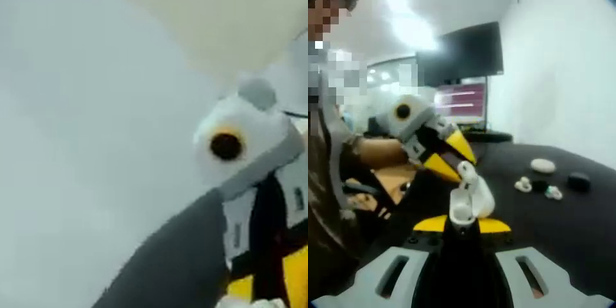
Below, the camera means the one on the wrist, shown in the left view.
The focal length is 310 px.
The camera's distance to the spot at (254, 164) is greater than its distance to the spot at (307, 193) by 4.3 cm.
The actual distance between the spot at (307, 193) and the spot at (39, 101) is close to 88.2 cm.
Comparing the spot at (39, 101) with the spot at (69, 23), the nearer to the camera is the spot at (69, 23).
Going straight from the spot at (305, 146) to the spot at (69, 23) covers 75.5 cm.
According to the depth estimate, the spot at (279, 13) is 57.1 cm from the camera.
